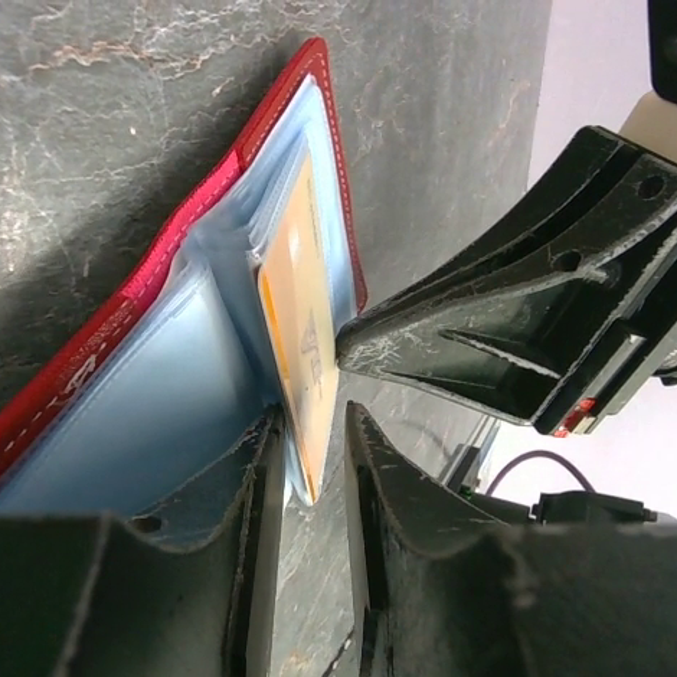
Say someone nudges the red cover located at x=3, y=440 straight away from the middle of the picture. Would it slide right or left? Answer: left
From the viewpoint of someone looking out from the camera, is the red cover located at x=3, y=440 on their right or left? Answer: left
